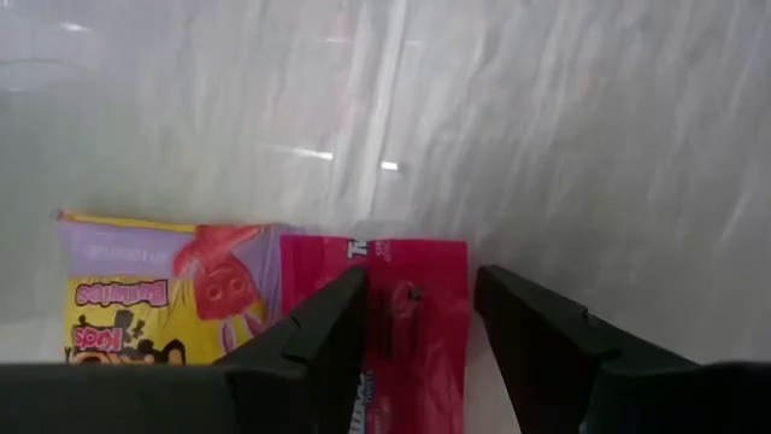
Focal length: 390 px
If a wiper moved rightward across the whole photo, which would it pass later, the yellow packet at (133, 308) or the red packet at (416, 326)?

the red packet

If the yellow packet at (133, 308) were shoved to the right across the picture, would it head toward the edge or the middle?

the middle

